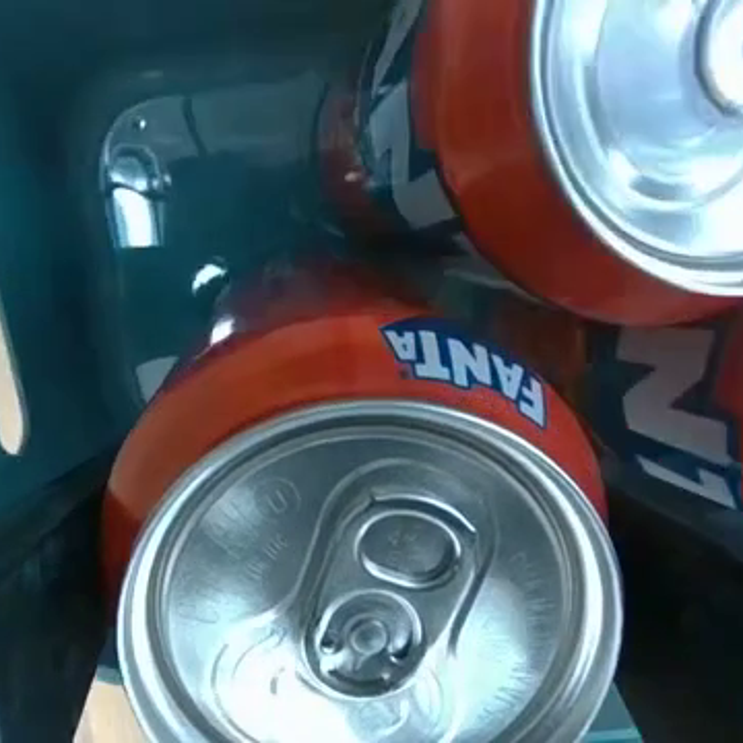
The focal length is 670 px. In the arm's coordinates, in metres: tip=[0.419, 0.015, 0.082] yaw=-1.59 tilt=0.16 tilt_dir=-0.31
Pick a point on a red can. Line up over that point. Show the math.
Red can: pixel (370, 556)
Where the gripper would land: (359, 484)
Error right in the picture ~ -0.003 m
Error up in the picture ~ 0.006 m, after correcting for the viewing angle (in raw pixels, the point is below the landing spot)
Picture right, in the arm's axes = (cos(yaw), sin(yaw)) = (cos(-1.59), sin(-1.59)) = (-0.019, -1.000)
Picture up, in the arm's axes = (-sin(yaw), cos(yaw)) = (1.000, -0.019)
Move = error right * picture right + error up * picture up = -0.003 * (-0.019, -1.000) + 0.006 * (1.000, -0.019) = (0.006, 0.003) m
New position = tip + move = (0.419, 0.015) + (0.006, 0.003) = (0.425, 0.018) m
Distance to move = sqrt(0.006**2 + 0.003**2) = 0.007 m
Lined up to begin with (within 0.02 m)? 0.007 < 0.02, so yes
